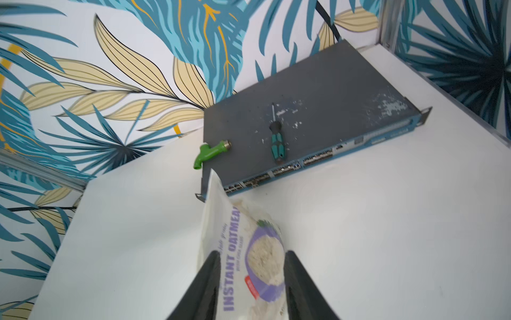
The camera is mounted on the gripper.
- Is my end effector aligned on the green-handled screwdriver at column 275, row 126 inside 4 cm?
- no
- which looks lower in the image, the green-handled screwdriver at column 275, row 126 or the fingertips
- the fingertips
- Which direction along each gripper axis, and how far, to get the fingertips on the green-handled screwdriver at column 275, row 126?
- right: 5.0 cm, then down: 2.9 cm, then forward: 31.6 cm
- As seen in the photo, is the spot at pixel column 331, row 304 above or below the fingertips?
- below
